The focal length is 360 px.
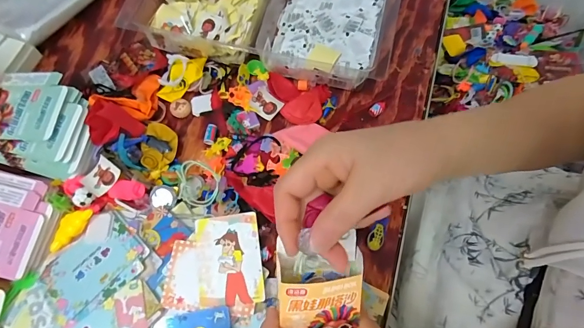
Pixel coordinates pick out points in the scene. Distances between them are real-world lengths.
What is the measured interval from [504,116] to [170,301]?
1.124ft

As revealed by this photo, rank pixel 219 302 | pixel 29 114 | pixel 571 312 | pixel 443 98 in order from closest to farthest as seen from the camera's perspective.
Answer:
1. pixel 571 312
2. pixel 219 302
3. pixel 29 114
4. pixel 443 98

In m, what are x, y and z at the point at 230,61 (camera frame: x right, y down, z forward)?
(-0.078, -0.132, 0.455)

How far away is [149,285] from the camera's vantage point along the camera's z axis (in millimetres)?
351

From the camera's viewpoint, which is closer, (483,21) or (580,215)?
(580,215)

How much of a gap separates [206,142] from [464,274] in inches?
12.28

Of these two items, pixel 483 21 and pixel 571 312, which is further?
pixel 483 21

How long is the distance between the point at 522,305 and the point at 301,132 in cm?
27.2

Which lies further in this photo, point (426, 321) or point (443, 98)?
point (443, 98)

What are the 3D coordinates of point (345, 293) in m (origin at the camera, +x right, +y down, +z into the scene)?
(0.041, 0.100, 0.280)

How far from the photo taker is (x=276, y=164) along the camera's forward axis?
39.7 centimetres

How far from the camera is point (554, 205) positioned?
359 mm

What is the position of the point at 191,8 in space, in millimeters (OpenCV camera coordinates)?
(-131, -204, 465)

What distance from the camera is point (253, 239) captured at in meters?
0.367

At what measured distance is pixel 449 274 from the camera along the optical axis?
38.1 cm

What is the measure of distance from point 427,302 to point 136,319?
30.6 centimetres

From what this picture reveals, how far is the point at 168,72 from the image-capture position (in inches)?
17.49

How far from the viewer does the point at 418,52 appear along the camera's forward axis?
47.1cm

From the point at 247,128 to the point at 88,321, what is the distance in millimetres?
247

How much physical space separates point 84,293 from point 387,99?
1.271ft

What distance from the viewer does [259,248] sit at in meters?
0.367

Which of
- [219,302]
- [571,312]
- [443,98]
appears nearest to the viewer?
[571,312]

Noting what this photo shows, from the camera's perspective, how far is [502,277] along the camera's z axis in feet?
1.098
